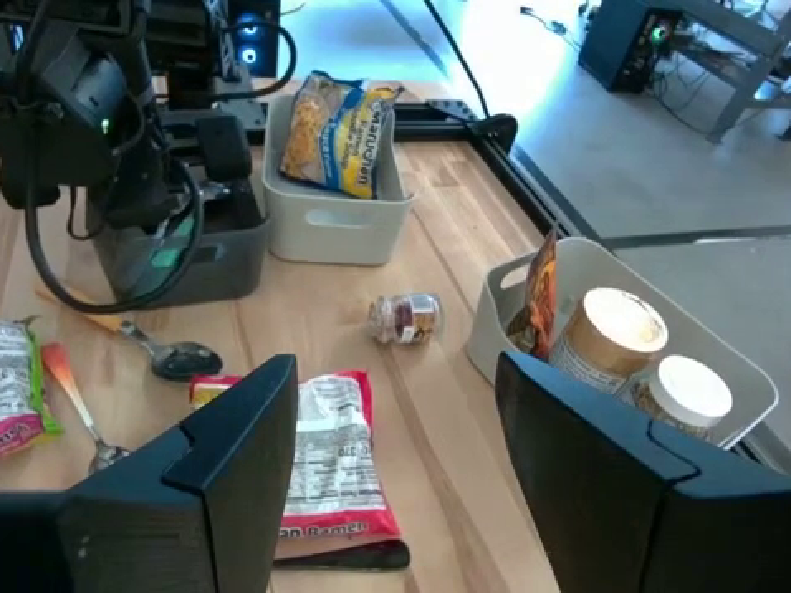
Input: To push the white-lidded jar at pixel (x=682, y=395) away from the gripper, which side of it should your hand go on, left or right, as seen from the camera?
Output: left
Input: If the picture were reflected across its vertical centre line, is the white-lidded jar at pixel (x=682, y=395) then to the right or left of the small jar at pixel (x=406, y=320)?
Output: left
